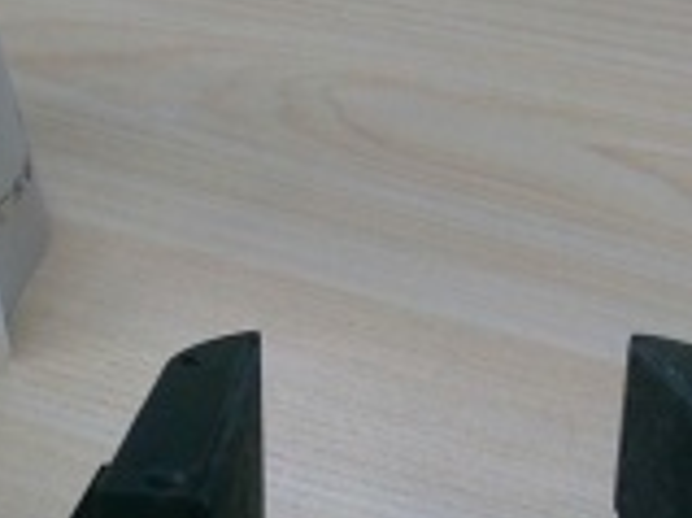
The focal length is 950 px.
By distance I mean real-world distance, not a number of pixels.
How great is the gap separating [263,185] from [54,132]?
0.188ft

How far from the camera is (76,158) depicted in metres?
0.233

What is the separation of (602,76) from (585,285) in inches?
3.27

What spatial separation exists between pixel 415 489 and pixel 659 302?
7.1 cm

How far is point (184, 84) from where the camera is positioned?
0.843 ft

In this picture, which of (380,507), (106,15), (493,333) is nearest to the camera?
(380,507)

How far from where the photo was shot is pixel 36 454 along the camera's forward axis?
16.8 cm

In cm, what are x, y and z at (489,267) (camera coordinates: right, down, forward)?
(3.1, 0.2, 20.4)

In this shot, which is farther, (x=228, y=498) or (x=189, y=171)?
(x=189, y=171)

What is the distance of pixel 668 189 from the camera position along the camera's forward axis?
0.224 meters

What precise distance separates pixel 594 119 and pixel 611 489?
114 millimetres

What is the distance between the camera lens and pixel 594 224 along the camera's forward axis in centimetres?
21.5

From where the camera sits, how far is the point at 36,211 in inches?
7.94

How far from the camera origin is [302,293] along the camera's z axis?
0.199 m

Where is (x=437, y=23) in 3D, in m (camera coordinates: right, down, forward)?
(0.027, -0.067, 0.280)

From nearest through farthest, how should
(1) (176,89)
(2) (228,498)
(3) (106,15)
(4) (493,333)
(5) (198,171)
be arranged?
1. (2) (228,498)
2. (4) (493,333)
3. (5) (198,171)
4. (1) (176,89)
5. (3) (106,15)

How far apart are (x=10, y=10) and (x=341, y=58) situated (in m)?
0.100

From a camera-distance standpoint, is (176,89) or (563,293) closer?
(563,293)

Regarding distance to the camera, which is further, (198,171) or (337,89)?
(337,89)

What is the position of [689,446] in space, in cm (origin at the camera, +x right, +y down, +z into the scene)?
(3.0, 1.7, 8.2)

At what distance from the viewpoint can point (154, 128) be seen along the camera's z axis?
243 millimetres

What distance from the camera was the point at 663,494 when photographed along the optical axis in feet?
0.287

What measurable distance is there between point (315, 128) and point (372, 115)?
0.050ft
